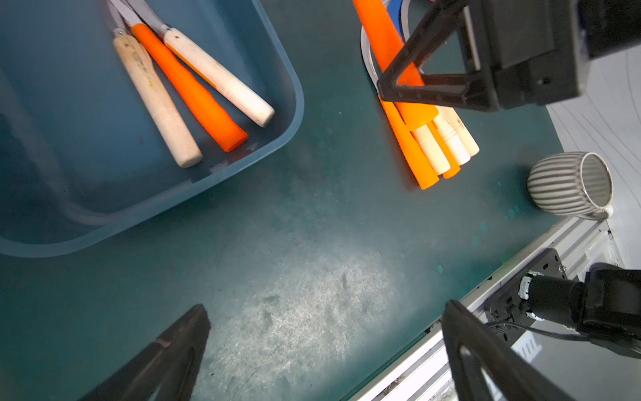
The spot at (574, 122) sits 0.51 m from the camera.
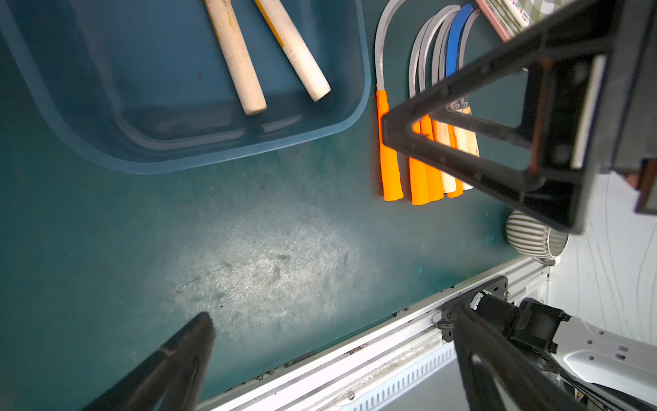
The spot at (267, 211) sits 0.27 m from the camera.
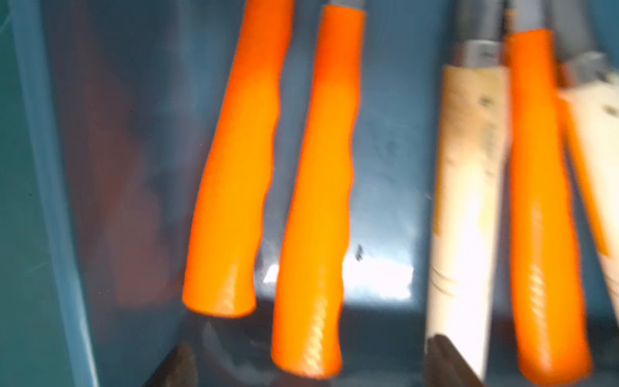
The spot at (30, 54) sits 0.09 m from the camera.
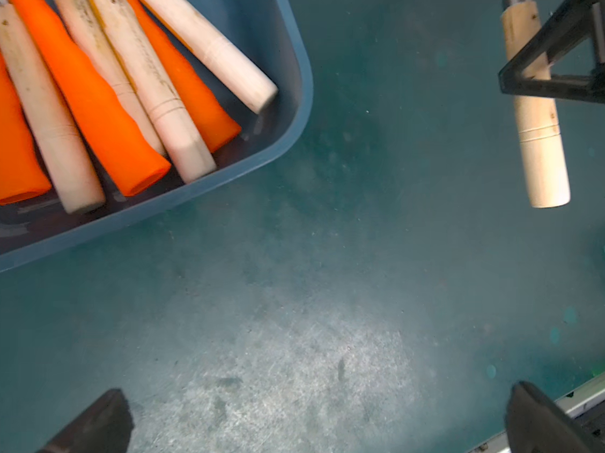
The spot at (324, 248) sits 0.30 m from the camera.
